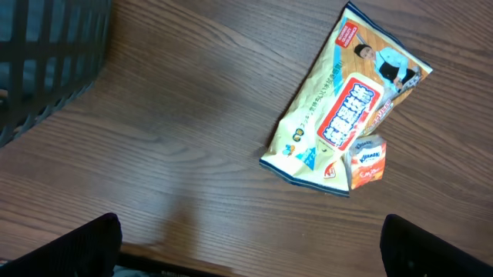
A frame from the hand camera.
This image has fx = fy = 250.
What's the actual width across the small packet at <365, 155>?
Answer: Probably around 5.2 centimetres.
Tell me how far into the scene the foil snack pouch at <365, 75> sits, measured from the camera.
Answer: Around 32.2 centimetres.
